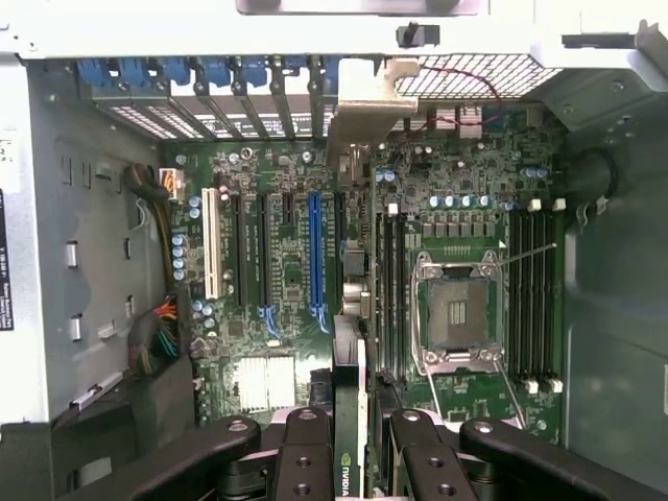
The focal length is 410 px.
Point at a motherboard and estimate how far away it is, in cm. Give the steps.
Location: (430, 240)
Edge pixels: (177, 285), (561, 274)
Apparent size = √((561 − 177)² + (285 − 274)²) = 384 px
Physical size ≈ 31.5 cm
Depth = focal length × physical size / apparent size = 410 × 31.5 / 384 = 33.6 cm
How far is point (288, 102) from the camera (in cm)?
23.8
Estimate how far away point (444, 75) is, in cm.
24.5
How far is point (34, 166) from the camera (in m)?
0.183
